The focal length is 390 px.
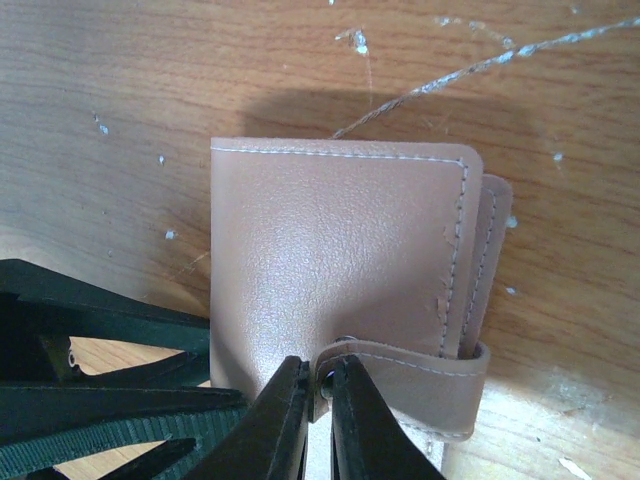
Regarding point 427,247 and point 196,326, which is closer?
point 427,247

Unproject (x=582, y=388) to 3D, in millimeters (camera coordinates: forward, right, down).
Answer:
(92, 62, 36)

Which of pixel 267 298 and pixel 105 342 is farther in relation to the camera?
pixel 105 342

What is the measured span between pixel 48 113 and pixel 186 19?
0.09 m

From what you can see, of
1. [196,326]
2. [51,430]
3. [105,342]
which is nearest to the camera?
[51,430]

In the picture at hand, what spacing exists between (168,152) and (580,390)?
0.14 m

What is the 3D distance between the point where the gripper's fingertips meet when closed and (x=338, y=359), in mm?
8

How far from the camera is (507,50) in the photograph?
0.09 meters

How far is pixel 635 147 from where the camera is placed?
0.256 feet

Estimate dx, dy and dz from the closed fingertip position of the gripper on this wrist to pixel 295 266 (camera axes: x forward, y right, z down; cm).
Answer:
(0.4, -0.8, -2.5)

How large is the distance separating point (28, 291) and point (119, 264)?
4.8 cm

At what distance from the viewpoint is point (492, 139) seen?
90 millimetres

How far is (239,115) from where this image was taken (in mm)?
120

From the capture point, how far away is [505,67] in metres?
0.09

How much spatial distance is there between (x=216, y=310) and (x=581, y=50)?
11.2 cm

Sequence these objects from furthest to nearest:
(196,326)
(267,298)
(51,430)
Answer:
(196,326)
(267,298)
(51,430)

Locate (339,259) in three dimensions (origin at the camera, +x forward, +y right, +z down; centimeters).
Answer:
(9.4, 0.5, 0.5)

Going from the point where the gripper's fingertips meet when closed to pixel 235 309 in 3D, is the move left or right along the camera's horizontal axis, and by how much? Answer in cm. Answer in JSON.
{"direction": "left", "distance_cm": 2.6}

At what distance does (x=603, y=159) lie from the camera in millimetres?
81

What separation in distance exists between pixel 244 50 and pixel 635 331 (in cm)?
12.2

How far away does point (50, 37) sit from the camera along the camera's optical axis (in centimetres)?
15.2

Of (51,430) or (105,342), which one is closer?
(51,430)

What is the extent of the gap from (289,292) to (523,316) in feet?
0.19

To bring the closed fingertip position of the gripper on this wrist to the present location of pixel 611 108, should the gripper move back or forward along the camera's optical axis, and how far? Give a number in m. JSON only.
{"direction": "back", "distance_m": 0.017}

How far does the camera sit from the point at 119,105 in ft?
0.47

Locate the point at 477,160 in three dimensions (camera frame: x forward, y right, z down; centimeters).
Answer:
(7.7, 3.1, -1.5)

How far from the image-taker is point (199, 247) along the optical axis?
5.49 inches
